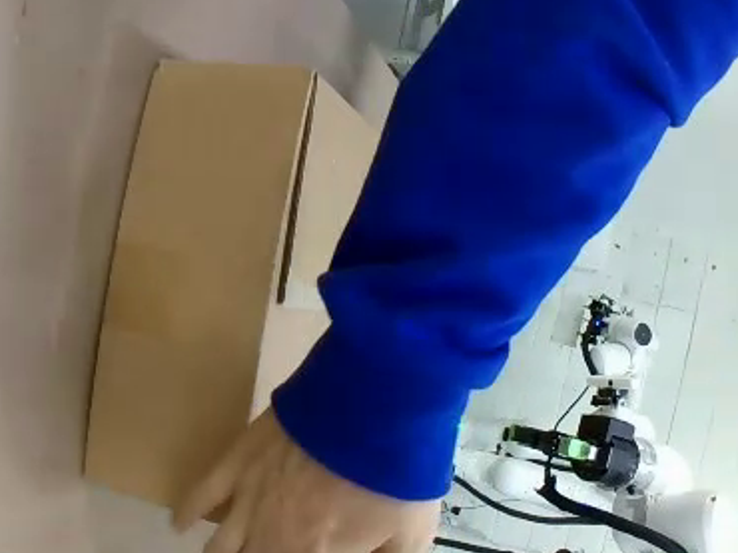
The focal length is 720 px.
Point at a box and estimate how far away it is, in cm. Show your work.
Pixel: (252, 156)
Edges: (166, 503), (275, 67)
Size in the image = √((275 − 166)² + (503 − 67)²) = 449 px
Real size ≈ 24.2 cm
Distance = focal length × real size / size in the image = 720 × 24.2 / 449 = 38.8 cm
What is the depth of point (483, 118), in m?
0.298
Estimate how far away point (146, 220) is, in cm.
37.5
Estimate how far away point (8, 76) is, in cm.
28.3
